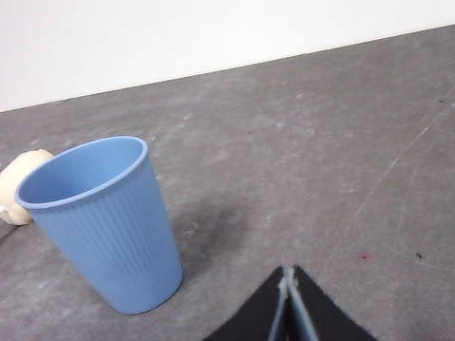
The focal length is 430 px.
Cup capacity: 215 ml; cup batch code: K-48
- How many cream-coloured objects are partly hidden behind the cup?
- There is one cream-coloured object partly hidden behind the cup.
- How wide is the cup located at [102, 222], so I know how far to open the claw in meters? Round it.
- Roughly 0.07 metres.
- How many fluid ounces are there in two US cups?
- Two US cups make 16 US fluid ounces.
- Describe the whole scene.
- A blue cup with ribbed sides stands on a dark grey, slightly marked surface, with a cream-coloured object partly hidden behind it. A plain white area lies beyond the surface, and the dark tip of a gripper shows at the bottom edge.
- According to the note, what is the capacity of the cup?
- 215 ml
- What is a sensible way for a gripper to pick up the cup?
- Place one finger inside the open rim and one outside, then pinch the wall gently and lift.
